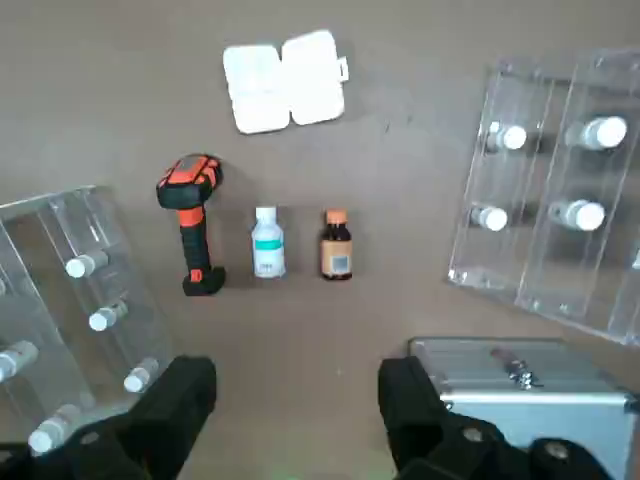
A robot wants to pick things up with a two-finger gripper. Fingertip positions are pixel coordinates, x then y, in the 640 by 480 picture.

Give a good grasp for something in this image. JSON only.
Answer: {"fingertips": [[99, 301], [120, 327]]}

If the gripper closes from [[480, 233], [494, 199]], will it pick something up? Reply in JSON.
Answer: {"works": true}

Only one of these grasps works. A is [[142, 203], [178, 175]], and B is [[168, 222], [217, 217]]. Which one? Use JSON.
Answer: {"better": "B", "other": "slips"}

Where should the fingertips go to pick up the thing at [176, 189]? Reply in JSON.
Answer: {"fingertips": [[169, 225], [224, 229]]}

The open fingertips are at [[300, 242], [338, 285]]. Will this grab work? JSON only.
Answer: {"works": false, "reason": "slips"}

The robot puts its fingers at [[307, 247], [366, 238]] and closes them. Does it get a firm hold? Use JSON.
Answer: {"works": true}

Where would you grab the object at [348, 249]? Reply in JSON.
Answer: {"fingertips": [[316, 243], [358, 243]]}

